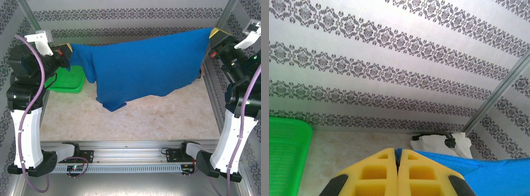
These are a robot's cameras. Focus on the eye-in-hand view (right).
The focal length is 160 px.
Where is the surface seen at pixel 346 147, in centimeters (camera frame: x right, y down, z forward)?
(-21.8, 21.0, 70.2)

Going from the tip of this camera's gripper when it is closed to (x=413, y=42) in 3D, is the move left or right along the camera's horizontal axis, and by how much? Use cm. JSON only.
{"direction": "right", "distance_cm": 5.9}

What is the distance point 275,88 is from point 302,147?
8.77 inches

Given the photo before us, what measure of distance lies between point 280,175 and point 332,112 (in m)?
0.27

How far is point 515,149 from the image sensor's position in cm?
77.8

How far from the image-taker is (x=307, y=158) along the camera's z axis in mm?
602

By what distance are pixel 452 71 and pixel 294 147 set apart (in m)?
0.72

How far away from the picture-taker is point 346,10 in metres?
0.46

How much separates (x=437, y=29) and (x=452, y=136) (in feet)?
1.77

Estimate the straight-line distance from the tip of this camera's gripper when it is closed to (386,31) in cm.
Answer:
50.8

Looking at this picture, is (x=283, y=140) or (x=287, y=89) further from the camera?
(x=283, y=140)

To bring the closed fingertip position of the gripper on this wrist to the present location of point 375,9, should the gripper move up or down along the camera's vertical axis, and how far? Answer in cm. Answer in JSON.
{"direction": "up", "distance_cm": 30.4}

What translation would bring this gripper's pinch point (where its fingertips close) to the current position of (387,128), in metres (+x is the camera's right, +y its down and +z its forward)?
(-0.047, 0.117, 0.743)

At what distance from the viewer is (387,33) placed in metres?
0.54

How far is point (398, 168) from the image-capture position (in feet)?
0.23

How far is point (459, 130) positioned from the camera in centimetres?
105.2

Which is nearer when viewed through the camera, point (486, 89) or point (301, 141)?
point (301, 141)

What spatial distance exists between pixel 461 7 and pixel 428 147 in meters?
0.60

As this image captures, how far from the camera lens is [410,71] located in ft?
2.16

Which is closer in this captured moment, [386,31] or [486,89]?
[386,31]

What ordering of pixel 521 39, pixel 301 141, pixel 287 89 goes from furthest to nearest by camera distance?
1. pixel 521 39
2. pixel 301 141
3. pixel 287 89

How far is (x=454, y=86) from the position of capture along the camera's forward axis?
0.78 metres

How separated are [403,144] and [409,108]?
0.647ft

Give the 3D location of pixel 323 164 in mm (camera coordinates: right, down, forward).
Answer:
(-277, 248, 604)

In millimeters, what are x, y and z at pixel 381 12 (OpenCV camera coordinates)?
(-46, -267, 490)

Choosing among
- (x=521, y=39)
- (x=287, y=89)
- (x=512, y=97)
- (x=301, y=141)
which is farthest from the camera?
(x=512, y=97)

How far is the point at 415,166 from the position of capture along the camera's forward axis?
72 mm
